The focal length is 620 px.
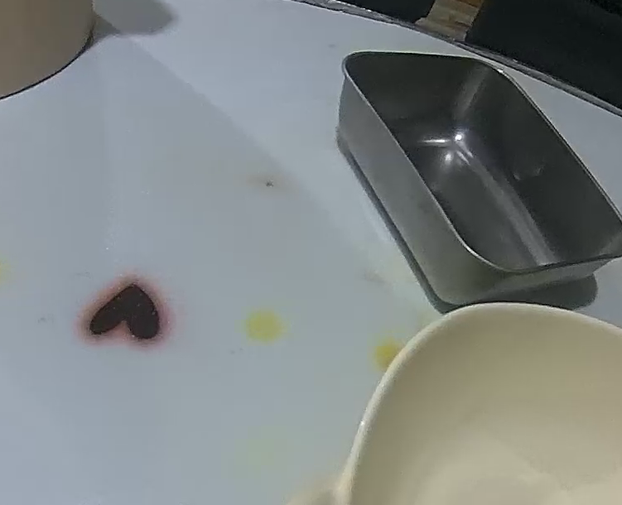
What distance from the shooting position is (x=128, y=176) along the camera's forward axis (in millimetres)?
262

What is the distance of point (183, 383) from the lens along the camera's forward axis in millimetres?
207

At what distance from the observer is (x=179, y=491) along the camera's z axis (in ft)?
0.597

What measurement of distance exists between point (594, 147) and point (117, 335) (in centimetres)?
34.1

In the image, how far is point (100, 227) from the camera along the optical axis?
0.241m

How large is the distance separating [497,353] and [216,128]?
0.175 meters

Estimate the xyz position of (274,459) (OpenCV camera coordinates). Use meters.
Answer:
(-0.012, 0.069, 0.198)

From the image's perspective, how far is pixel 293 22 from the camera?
38.4 cm

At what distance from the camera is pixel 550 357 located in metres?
0.196

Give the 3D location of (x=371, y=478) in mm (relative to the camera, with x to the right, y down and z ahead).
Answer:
(16, 59, 155)

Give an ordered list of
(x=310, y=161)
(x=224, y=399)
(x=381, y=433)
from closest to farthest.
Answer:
1. (x=381, y=433)
2. (x=224, y=399)
3. (x=310, y=161)

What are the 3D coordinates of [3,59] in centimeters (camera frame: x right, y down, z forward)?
(-14.3, -10.2, 26.4)

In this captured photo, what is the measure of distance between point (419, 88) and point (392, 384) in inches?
8.01

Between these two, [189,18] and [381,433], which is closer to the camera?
[381,433]

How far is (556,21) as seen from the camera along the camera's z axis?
741 mm

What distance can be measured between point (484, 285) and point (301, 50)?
20.0cm

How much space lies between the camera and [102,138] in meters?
0.274

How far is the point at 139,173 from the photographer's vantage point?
0.869 ft

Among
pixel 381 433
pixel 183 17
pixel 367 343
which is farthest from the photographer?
pixel 183 17

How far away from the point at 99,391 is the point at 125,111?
0.150m

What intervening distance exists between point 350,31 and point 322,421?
0.280m

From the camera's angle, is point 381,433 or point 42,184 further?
point 42,184

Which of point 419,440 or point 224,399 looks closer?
point 419,440
